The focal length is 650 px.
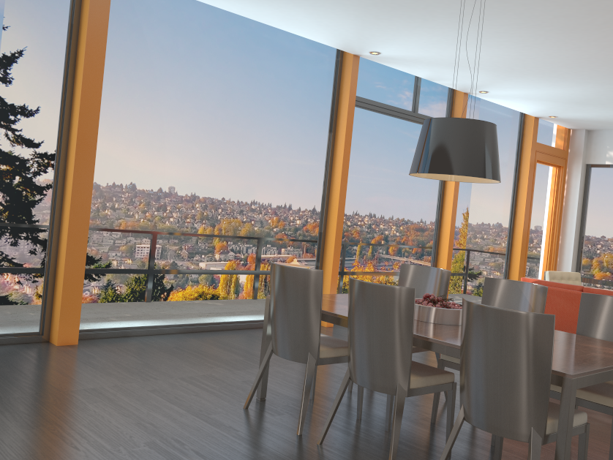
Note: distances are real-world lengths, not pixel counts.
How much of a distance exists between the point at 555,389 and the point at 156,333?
3.78 m

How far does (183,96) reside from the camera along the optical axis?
6.19m

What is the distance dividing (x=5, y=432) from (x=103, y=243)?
2.54 m

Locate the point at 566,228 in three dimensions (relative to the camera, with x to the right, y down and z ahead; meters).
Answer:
(4.46, -0.03, 11.07)

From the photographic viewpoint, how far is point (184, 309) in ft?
21.0

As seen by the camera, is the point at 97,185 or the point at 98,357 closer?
the point at 98,357

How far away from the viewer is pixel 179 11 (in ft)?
19.9

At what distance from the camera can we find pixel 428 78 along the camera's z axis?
8242 millimetres

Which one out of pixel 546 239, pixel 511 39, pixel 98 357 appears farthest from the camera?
pixel 546 239

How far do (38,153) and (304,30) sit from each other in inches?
114

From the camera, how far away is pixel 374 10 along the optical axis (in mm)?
5739

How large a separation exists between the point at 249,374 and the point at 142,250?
5.64ft

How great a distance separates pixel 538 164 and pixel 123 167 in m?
7.27

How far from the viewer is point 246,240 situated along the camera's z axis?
22.4ft

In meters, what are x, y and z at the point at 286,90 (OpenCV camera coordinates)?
(-0.22, -1.52, 7.03)

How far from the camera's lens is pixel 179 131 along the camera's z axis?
6.20 metres

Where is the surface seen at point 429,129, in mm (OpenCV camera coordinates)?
(746, -610, 3926)

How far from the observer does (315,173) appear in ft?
24.3

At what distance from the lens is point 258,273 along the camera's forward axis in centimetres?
699

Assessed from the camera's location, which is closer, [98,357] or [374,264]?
[98,357]

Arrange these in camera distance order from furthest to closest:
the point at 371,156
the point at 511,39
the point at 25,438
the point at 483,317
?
1. the point at 371,156
2. the point at 511,39
3. the point at 25,438
4. the point at 483,317

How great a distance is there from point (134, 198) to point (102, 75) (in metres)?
1.14
